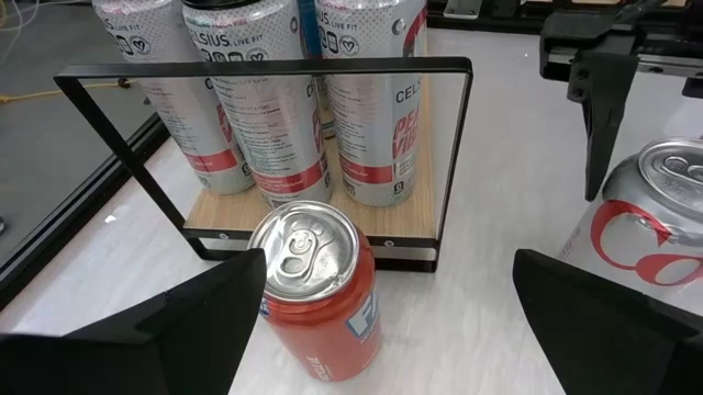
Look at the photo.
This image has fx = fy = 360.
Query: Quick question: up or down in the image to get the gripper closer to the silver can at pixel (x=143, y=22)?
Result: up
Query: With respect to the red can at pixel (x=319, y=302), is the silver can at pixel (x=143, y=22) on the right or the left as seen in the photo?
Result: left
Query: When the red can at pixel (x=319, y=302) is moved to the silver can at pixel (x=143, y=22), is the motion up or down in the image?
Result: up
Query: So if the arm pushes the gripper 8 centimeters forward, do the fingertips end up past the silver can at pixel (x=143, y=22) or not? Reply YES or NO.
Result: NO
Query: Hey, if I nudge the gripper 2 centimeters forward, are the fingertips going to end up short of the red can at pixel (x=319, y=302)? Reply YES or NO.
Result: YES
